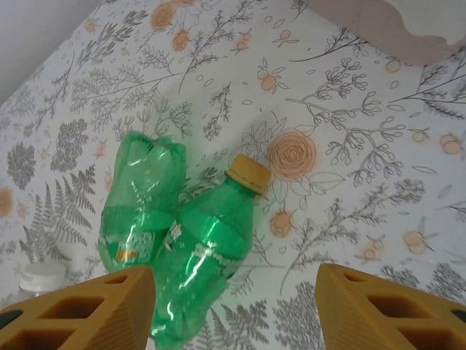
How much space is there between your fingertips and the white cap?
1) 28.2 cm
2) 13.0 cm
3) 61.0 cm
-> 1
